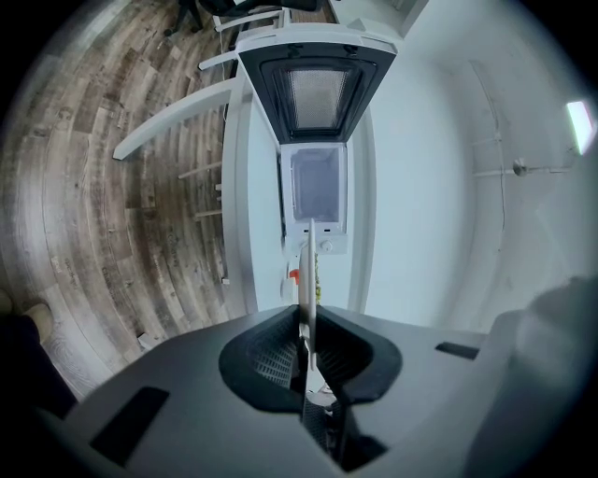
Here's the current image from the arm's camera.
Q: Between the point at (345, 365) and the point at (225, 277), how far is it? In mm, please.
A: About 1415 mm.
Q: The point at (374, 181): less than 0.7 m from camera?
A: Nope.
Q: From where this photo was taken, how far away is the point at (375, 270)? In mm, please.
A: About 1304 mm.
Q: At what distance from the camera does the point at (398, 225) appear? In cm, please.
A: About 119.4 cm.
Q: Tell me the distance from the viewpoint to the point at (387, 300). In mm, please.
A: About 1380 mm.
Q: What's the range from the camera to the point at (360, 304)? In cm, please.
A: About 150.5 cm.
